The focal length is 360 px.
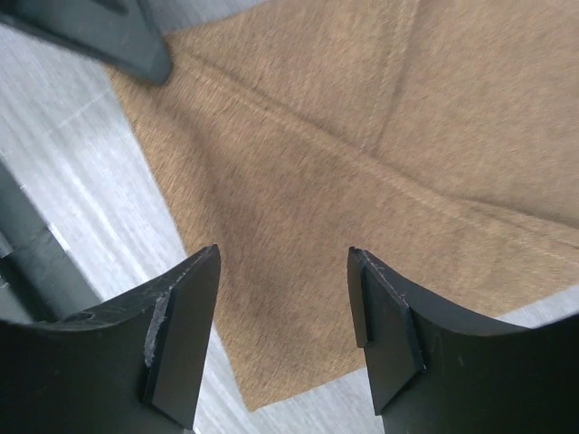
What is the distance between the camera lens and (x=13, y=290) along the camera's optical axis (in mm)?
214

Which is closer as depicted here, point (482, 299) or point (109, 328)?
point (109, 328)

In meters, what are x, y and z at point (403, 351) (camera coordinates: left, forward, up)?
(-0.027, 0.084, -0.032)

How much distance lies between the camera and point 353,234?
218mm

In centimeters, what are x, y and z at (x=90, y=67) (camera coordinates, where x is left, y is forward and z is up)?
(11.9, 20.7, 8.8)

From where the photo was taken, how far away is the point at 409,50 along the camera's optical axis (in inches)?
8.39

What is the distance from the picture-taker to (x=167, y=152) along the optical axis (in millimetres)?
204

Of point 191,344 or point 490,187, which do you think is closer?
point 191,344

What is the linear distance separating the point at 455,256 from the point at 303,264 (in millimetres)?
96

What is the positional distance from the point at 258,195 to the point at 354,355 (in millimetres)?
115

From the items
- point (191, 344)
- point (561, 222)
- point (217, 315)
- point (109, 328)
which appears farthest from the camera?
point (561, 222)

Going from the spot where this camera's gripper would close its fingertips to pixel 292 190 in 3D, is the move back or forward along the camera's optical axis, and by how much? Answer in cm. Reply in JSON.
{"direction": "forward", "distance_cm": 6.6}

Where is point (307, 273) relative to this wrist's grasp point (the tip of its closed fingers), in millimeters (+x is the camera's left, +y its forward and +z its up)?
(-13, 69, -17)

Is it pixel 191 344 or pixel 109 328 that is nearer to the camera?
pixel 109 328

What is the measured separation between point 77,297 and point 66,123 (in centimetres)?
10.6

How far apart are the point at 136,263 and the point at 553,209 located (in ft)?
0.861

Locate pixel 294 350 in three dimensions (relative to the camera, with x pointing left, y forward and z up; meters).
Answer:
(-0.002, 0.215, -0.081)

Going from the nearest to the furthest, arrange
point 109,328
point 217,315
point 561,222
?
point 109,328 → point 217,315 → point 561,222

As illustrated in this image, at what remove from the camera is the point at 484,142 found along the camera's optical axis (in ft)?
0.714

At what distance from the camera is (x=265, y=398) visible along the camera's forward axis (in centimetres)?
20.5

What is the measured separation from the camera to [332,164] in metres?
0.215

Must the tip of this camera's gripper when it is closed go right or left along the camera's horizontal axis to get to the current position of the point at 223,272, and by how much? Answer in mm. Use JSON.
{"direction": "left", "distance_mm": 37}

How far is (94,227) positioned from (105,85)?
0.085 metres

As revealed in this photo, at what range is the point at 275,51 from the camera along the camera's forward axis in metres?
0.210

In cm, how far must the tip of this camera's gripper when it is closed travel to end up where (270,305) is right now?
7.6

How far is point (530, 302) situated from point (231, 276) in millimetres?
190

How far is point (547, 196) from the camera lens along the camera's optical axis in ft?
0.727
